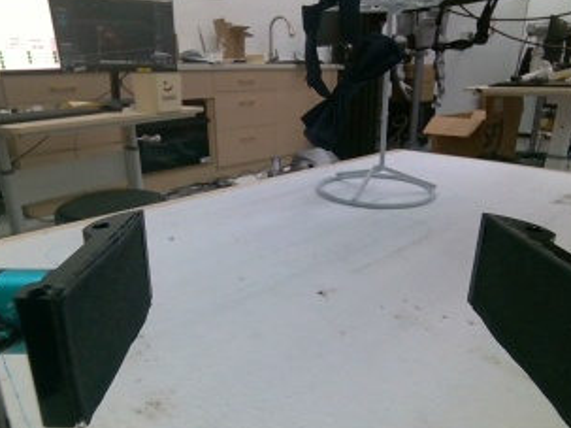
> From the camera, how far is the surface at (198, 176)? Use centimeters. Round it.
It's about 295 centimeters away.
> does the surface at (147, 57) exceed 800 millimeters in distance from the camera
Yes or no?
yes
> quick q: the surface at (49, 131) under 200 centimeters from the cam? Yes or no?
yes
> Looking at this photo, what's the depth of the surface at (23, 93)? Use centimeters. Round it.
Roughly 210 centimeters.
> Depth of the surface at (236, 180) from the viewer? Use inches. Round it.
Depth: 117 inches.
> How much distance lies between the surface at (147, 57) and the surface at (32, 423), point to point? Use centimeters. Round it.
That's roughly 197 centimeters.
